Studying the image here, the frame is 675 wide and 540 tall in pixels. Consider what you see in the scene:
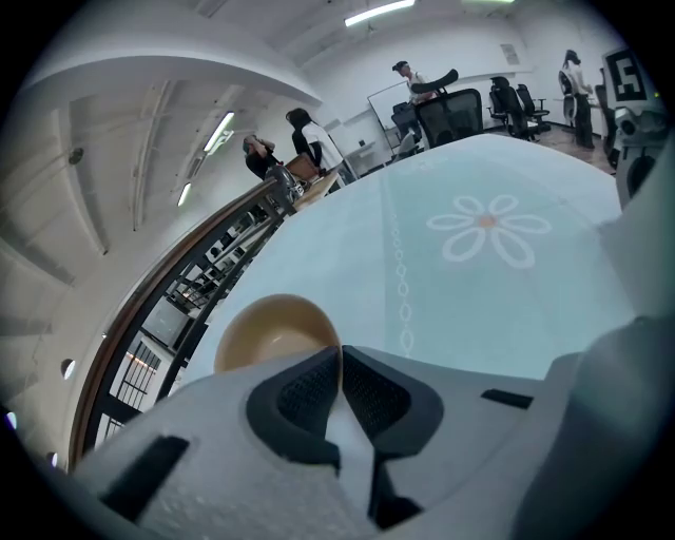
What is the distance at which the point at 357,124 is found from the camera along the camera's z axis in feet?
9.82

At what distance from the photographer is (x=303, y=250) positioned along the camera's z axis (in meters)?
0.38

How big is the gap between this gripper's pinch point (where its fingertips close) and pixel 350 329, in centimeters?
5.2

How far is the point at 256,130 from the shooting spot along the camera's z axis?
10.785 ft

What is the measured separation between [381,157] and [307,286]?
4.37m

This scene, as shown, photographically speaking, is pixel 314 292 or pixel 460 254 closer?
pixel 460 254

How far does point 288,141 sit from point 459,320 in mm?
5079

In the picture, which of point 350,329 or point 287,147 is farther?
point 287,147

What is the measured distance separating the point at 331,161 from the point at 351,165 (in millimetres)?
2558

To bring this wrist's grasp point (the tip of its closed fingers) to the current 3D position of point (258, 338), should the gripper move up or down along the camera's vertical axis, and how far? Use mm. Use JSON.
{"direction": "down", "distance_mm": 29}

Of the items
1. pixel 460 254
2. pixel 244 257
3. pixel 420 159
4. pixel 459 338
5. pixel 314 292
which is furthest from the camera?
pixel 244 257

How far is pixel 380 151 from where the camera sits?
3.32 m

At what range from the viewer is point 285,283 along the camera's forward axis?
306mm

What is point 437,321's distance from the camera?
121mm

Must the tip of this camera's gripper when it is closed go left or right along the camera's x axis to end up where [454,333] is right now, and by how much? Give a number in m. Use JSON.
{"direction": "right", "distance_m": 0.085}

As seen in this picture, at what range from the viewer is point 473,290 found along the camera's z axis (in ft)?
0.39

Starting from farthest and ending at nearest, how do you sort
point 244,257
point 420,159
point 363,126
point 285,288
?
point 363,126, point 244,257, point 420,159, point 285,288

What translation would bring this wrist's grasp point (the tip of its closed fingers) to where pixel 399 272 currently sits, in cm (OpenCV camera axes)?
(6.5, -4.9, 7.1)

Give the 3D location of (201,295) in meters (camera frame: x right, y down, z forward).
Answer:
(-2.832, 0.558, 2.729)

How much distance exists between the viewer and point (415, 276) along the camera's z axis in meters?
0.17

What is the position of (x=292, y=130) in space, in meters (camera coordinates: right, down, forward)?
(-1.171, -3.655, 3.317)

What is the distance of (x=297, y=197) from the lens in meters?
1.28

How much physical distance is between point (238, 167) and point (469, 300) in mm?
5636

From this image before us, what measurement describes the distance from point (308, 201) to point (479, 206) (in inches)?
44.91

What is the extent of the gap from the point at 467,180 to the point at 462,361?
325 mm

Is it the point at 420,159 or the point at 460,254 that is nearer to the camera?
the point at 460,254

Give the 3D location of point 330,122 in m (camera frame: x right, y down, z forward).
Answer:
(-0.161, -3.515, 3.023)
